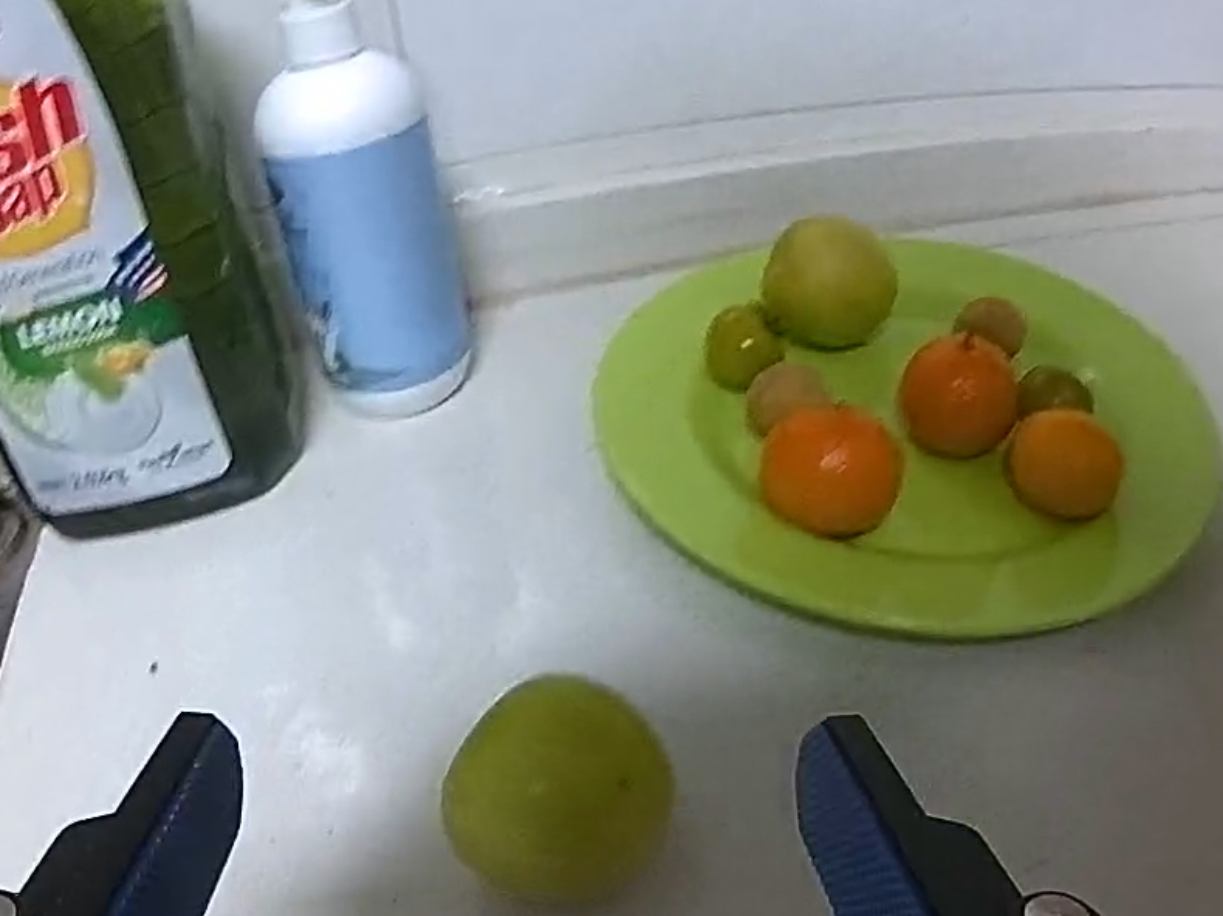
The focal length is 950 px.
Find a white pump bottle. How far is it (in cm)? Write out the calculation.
Pixel: (369, 206)
Opposite edges: (268, 189), (432, 142)
Span in the image = sqrt((432 - 268)**2 + (189 - 142)**2) = 171 px
True span ~ 5.7 cm
Depth = focal length * true span / span in the image = 950 * 5.7 / 171 = 31.7 cm
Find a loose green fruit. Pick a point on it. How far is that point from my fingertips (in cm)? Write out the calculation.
Where the fingertips would meet: pixel (516, 729), depth ~ 13.1 cm
Loose green fruit: pixel (558, 789), depth ~ 18.0 cm
Forward = object depth - fingertip depth = 18.0 - 13.1 = 4.9 cm
Right of the fingertips ~ 0.8 cm
Down from the fingertips ~ 2.6 cm
Total distance = sqrt(forward**2 + right**2 + down**2) = sqrt(4.9**2 + 0.8**2 + 2.6**2) = 5.6 cm
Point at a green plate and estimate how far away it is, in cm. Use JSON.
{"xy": [1135, 423], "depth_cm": 28.2}
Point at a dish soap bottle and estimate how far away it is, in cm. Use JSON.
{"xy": [67, 237], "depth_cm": 25.4}
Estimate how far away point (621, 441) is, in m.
0.30
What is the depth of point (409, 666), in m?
0.27
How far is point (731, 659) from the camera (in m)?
0.25
